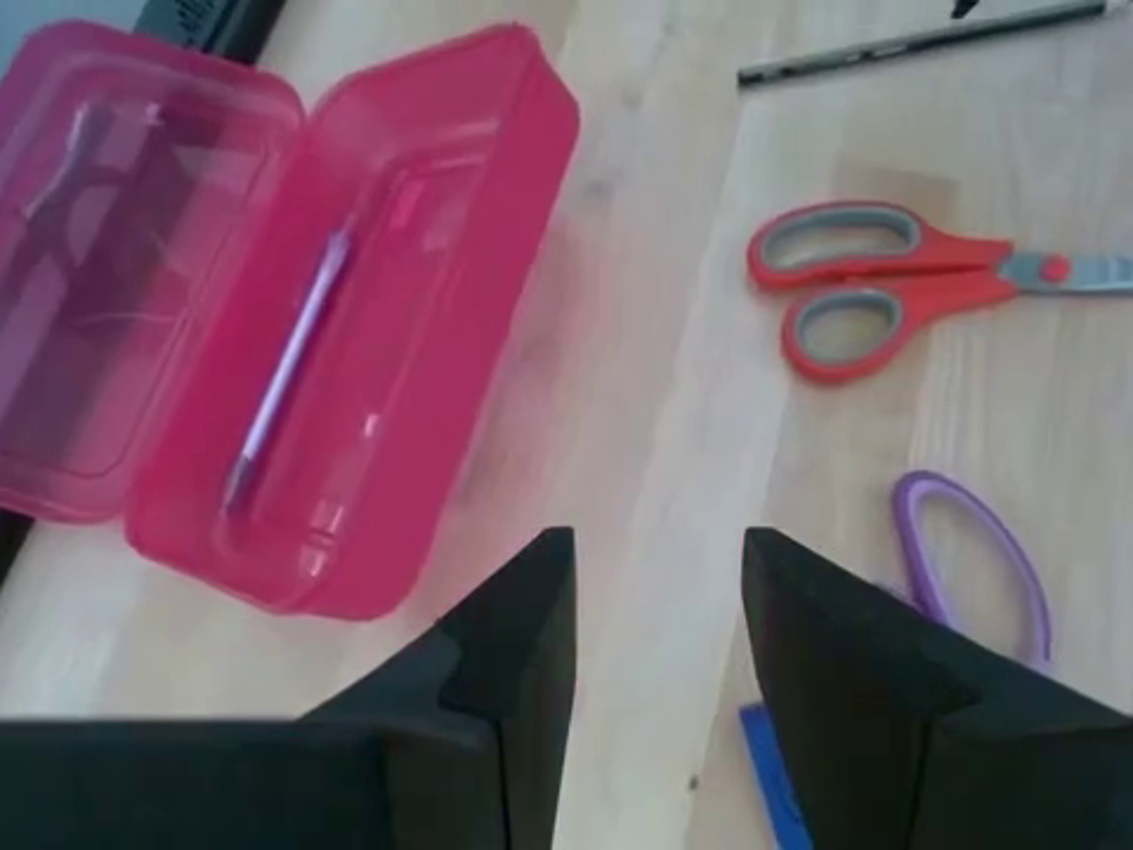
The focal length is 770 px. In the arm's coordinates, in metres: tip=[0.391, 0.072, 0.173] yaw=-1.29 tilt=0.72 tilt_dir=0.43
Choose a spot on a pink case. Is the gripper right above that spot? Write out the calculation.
Pink case: pixel (60, 350)
Where the gripper would land: (689, 660)
Error right in the image ≈ -0.271 m
Error up in the image ≈ 0.132 m
Image right, in the arm's axes = (cos(yaw), sin(yaw)) = (cos(-1.29), sin(-1.29)) = (0.277, -0.961)
Image up, in the arm's axes = (-sin(yaw), cos(yaw)) = (0.961, 0.277)
Move = error right × image right + error up × image up = -0.271 × (0.277, -0.961) + 0.132 × (0.961, 0.277) = (0.052, 0.297) m
Goal = tip + move = (0.391, 0.072) + (0.052, 0.297) = (0.443, 0.369) m
Length of the move = √(0.052² + 0.297²) = 0.302 m
Lined up (within 0.02 m)? 0.302 ≥ 0.02, so no
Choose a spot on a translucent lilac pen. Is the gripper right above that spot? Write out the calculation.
Translucent lilac pen: pixel (338, 246)
Where the gripper would land: (689, 660)
Error right in the image ≈ -0.147 m
Error up in the image ≈ 0.177 m
Image right, in the arm's axes = (cos(yaw), sin(yaw)) = (cos(-1.29), sin(-1.29)) = (0.277, -0.961)
Image up, in the arm's axes = (-sin(yaw), cos(yaw)) = (0.961, 0.277)
Move = error right × image right + error up × image up = -0.147 × (0.277, -0.961) + 0.177 × (0.961, 0.277) = (0.129, 0.190) m
Goal = tip + move = (0.391, 0.072) + (0.129, 0.190) = (0.520, 0.262) m
Length of the move = √(0.129² + 0.190²) = 0.230 m
Lined up (within 0.02 m)? 0.230 ≥ 0.02, so no
